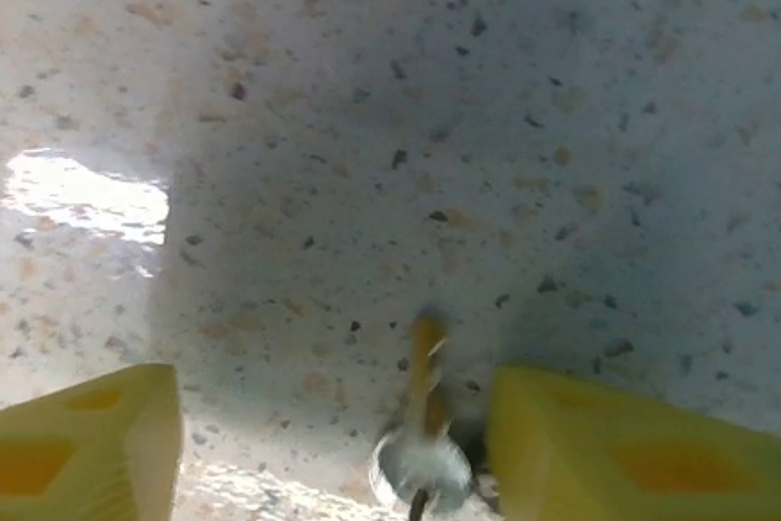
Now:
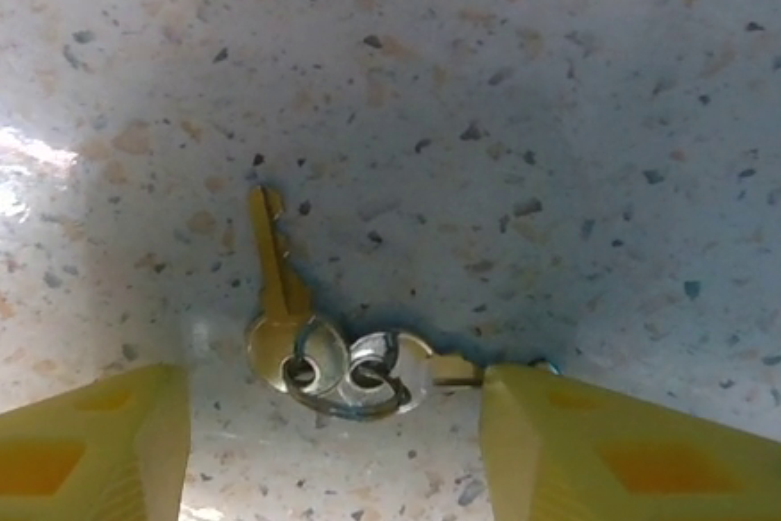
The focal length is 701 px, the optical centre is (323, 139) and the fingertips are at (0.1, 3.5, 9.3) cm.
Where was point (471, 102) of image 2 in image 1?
[541, 258]
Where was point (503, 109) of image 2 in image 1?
[574, 260]
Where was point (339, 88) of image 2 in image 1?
[415, 258]
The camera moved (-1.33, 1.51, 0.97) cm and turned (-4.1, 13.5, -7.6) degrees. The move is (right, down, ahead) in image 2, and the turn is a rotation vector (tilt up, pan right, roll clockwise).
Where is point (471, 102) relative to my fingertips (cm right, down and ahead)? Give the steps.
In image 1: (541, 258)
Lens distortion: small
With the camera's turn undone = (541, 258) rotated by (4.1, -13.5, 7.6) degrees = (355, 219)
Parallax in y = 219 - 102 = 117 px
Pixels from centre = 219 - 139 = 80 px
Depth = (focal length * move down - pixels from centre * move ahead) / parallax = (701 * 1.51 - 80 * 0.97) / 117 = (1058.51 - 77.6) / 117 = 980.91 / 117 = 8.4 cm
Right of the camera = (x - centre x) * depth / focal length = (471 - 323) * 8.4 / 701 = 1.8 cm
Down from the camera = (y - centre y) * depth / focal length = (102 - 139) * 8.4 / 701 = -0.4 cm
Offset = (right, down, depth) - fingertips = (1.8, -0.4, 8.4) - (0.1, 3.5, 9.3) = (1.7, -3.9, -0.9) cm
Between the fingers? no
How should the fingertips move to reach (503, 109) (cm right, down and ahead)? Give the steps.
In image 1: (574, 260)
Lens distortion: small
With the camera's turn undone = (574, 260) rotated by (4.1, -13.5, 7.6) degrees = (384, 224)
Parallax in x = 384 - 503 = -119 px
Pixels from centre = 384 - 323 = 61 px
Depth = (focal length * move right - pixels from centre * move ahead) / parallax = (701 * (-1.33) - 61 * 0.97) / (-119) = (-932.33 - 59.17) / (-119) = -991.5 / (-119) = 8.3 cm
Right of the camera = (x - centre x) * depth / focal length = (503 - 323) * 8.3 / 701 = 2.1 cm
Down from the camera = (y - centre y) * depth / focal length = (109 - 139) * 8.3 / 701 = -0.4 cm
Offset = (right, down, depth) - fingertips = (2.1, -0.4, 8.3) - (0.1, 3.5, 9.3) = (2.0, -3.9, -1.0) cm
Between the fingers? no
